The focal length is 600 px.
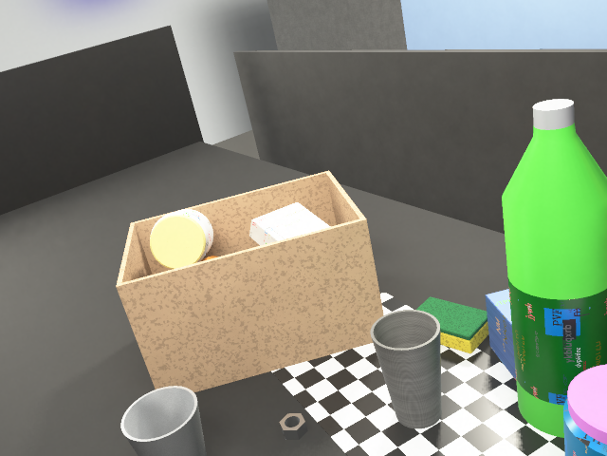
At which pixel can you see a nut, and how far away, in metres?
(294, 430), 0.640 metres

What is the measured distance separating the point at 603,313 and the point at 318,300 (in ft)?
1.044

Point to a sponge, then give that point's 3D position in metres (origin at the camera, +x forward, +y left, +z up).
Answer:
(458, 324), at (0.729, -0.186, -0.115)

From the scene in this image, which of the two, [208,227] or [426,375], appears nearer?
[426,375]

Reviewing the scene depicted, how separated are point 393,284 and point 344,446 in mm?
318

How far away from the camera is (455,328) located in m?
0.723

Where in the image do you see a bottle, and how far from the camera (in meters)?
[559,265], 0.503 meters

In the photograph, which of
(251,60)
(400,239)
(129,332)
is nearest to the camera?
(129,332)

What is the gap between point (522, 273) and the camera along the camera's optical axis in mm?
529

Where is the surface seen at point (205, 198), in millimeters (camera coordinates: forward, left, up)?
(1414, 233, 71)

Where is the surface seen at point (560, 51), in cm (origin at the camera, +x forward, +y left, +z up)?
(99.1, -41.5, 28.5)

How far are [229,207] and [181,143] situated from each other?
3.539ft

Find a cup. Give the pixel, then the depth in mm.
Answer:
(411, 365), 581 mm

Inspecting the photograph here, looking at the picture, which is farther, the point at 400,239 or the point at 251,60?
the point at 251,60

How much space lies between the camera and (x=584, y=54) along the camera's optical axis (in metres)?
0.954

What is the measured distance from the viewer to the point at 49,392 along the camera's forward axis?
0.817m

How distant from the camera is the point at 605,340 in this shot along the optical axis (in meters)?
0.538

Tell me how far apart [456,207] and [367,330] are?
65.3cm

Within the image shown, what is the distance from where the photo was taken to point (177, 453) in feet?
1.907

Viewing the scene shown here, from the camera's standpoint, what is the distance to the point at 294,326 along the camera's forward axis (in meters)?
0.743

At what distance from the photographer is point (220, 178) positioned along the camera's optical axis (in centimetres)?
152.8
